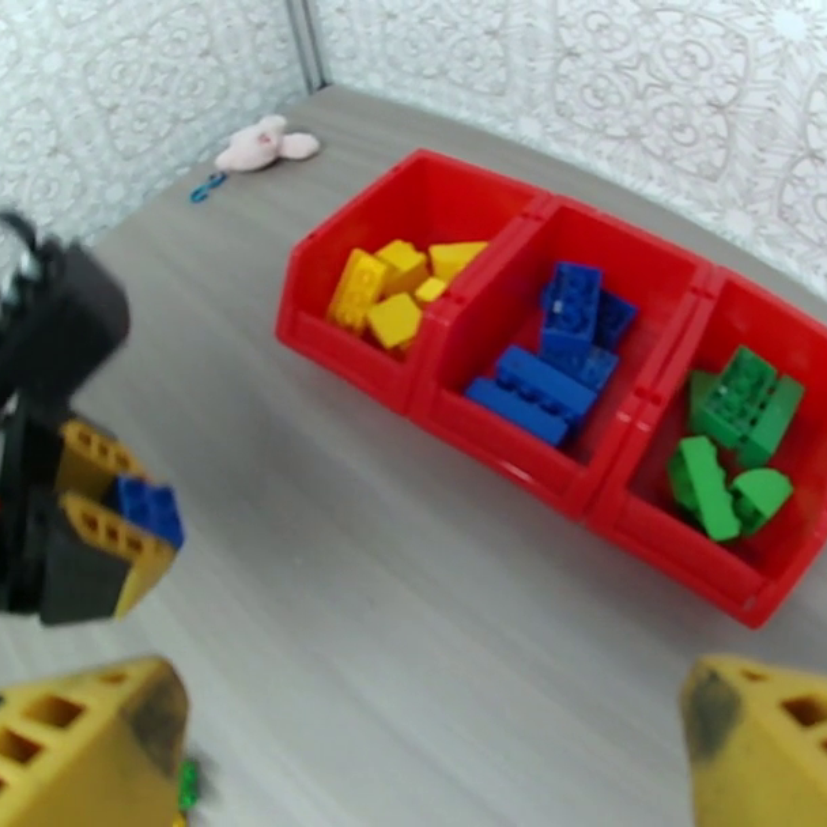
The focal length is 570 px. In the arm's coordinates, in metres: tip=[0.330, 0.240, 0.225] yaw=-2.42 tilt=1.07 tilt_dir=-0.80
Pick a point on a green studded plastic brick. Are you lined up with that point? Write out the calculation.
Green studded plastic brick: at (695, 472)
Going straight down, the gripper lands at: (487, 732)
Gap right in the picture ≈ 0.124 m
Gap up in the picture ≈ 0.128 m
Picture right, in the arm's axes = (cos(yaw), sin(yaw)) = (cos(-2.42), sin(-2.42)) = (-0.751, -0.661)
Picture up, in the arm's axes = (-sin(yaw), cos(yaw)) = (0.661, -0.751)
Move = gap right × picture right + gap up × picture up = 0.124 × (-0.751, -0.661) + 0.128 × (0.661, -0.751) = (-0.009, -0.178) m
New position = tip + move = (0.330, 0.240) + (-0.009, -0.178) = (0.321, 0.062) m
Distance to move = √((-0.009)² + (-0.178)²) = 0.178 m
Lined up (within 0.02 m)? 0.178 ≥ 0.02, so no
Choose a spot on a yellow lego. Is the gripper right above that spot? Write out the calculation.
Yellow lego: at (363, 279)
Going straight down, the gripper lands at: (487, 732)
Gap right in the picture ≈ -0.073 m
Gap up in the picture ≈ 0.288 m
Picture right, in the arm's axes = (cos(yaw), sin(yaw)) = (cos(-2.42), sin(-2.42)) = (-0.751, -0.661)
Picture up, in the arm's axes = (-sin(yaw), cos(yaw)) = (0.661, -0.751)
Move = gap right × picture right + gap up × picture up = -0.073 × (-0.751, -0.661) + 0.288 × (0.661, -0.751) = (0.245, -0.168) m
New position = tip + move = (0.330, 0.240) + (0.245, -0.168) = (0.575, 0.072) m
Distance to move = √(0.245² + (-0.168)²) = 0.297 m
Lined up (within 0.02 m)? 0.297 ≥ 0.02, so no
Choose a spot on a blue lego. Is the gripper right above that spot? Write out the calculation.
Blue lego: at (525, 415)
Going straight down, the gripper lands at: (487, 732)
Gap right in the picture ≈ 0.029 m
Gap up in the picture ≈ 0.172 m
Picture right, in the arm's axes = (cos(yaw), sin(yaw)) = (cos(-2.42), sin(-2.42)) = (-0.751, -0.661)
Picture up, in the arm's axes = (-sin(yaw), cos(yaw)) = (0.661, -0.751)
Move = gap right × picture right + gap up × picture up = 0.029 × (-0.751, -0.661) + 0.172 × (0.661, -0.751) = (0.092, -0.148) m
New position = tip + move = (0.330, 0.240) + (0.092, -0.148) = (0.422, 0.092) m
Distance to move = √(0.092² + (-0.148)²) = 0.174 m
Lined up (within 0.02 m)? 0.174 ≥ 0.02, so no
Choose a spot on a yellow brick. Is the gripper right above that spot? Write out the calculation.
Yellow brick: at (397, 317)
Going straight down, the gripper lands at: (487, 732)
Gap right in the picture ≈ -0.048 m
Gap up in the picture ≈ 0.256 m
Picture right, in the arm's axes = (cos(yaw), sin(yaw)) = (cos(-2.42), sin(-2.42)) = (-0.751, -0.661)
Picture up, in the arm's axes = (-sin(yaw), cos(yaw)) = (0.661, -0.751)
Move = gap right × picture right + gap up × picture up = -0.048 × (-0.751, -0.661) + 0.256 × (0.661, -0.751) = (0.205, -0.161) m
New position = tip + move = (0.330, 0.240) + (0.205, -0.161) = (0.535, 0.079) m
Distance to move = √(0.205² + (-0.161)²) = 0.261 m
Lined up (within 0.02 m)? 0.261 ≥ 0.02, so no
